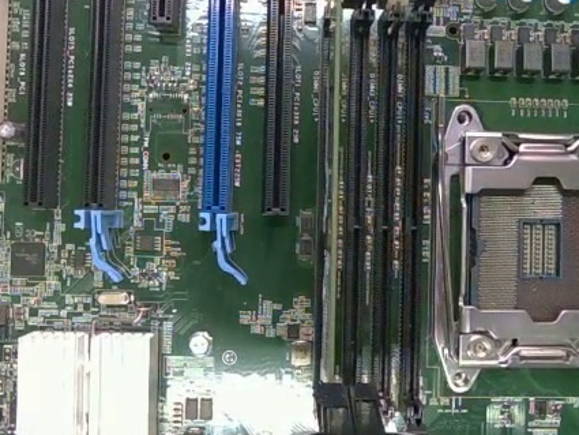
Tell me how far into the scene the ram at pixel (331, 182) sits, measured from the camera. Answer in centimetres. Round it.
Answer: 19 centimetres from the camera.
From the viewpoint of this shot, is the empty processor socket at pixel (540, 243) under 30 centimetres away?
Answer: Yep.
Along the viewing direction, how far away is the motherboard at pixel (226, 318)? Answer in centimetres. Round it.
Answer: I'd say 19 centimetres.
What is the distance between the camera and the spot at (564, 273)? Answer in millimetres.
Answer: The spot at (564, 273) sits about 188 millimetres away.
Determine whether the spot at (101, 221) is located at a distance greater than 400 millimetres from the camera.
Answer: Nope.
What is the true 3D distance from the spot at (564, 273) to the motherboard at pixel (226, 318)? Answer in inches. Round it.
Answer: Just about 5 inches.
